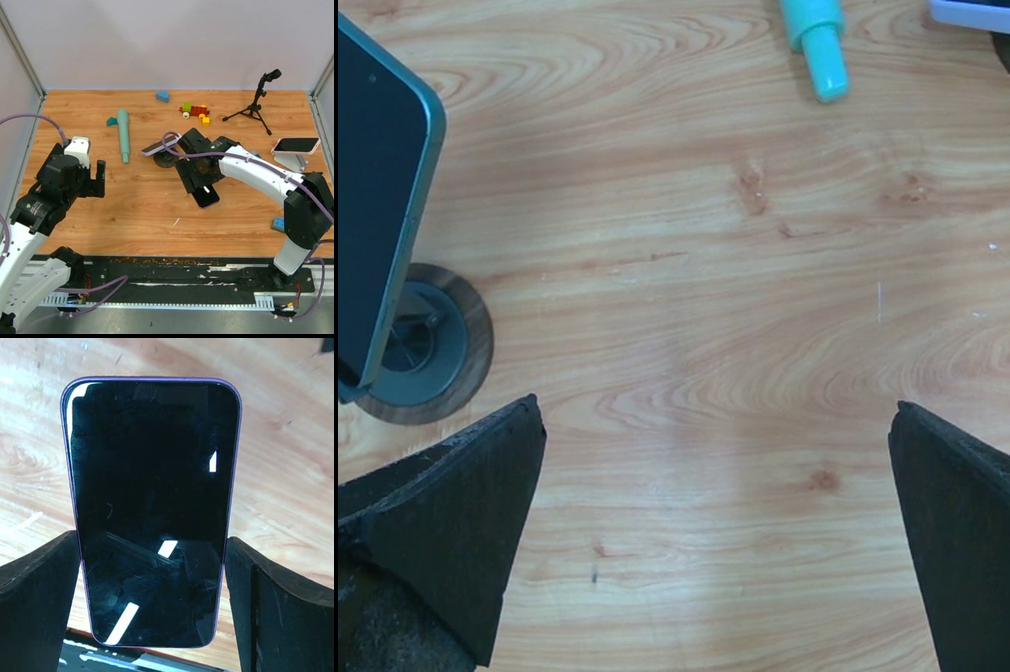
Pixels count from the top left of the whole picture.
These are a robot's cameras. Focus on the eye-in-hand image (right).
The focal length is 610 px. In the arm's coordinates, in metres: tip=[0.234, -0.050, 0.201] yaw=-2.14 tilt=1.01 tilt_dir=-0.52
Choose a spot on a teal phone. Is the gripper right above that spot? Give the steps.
Teal phone: at (348, 196)
Spot straight below the gripper: (739, 412)
Gap right in the picture ≈ -0.143 m
Gap up in the picture ≈ 0.079 m
Picture right, in the arm's axes = (cos(yaw), sin(yaw)) = (cos(-2.14), sin(-2.14)) = (-0.539, -0.842)
Picture up, in the arm's axes = (-sin(yaw), cos(yaw)) = (0.842, -0.539)
Move = gap right × picture right + gap up × picture up = -0.143 × (-0.539, -0.842) + 0.079 × (0.842, -0.539) = (0.144, 0.078) m
Goal = tip + move = (0.234, -0.050) + (0.144, 0.078) = (0.378, 0.028) m
Length of the move = √(0.144² + 0.078²) = 0.164 m
Lined up (within 0.02 m)? 0.164 ≥ 0.02, so no
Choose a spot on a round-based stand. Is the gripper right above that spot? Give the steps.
Round-based stand: at (431, 359)
Spot straight below the gripper: (739, 412)
Gap right in the picture ≈ -0.173 m
Gap up in the picture ≈ 0.028 m
Picture right, in the arm's axes = (cos(yaw), sin(yaw)) = (cos(-2.14), sin(-2.14)) = (-0.539, -0.842)
Picture up, in the arm's axes = (-sin(yaw), cos(yaw)) = (0.842, -0.539)
Move = gap right × picture right + gap up × picture up = -0.173 × (-0.539, -0.842) + 0.028 × (0.842, -0.539) = (0.117, 0.131) m
Goal = tip + move = (0.234, -0.050) + (0.117, 0.131) = (0.351, 0.081) m
Length of the move = √(0.117² + 0.131²) = 0.176 m
Lined up (within 0.02 m)? 0.176 ≥ 0.02, so no
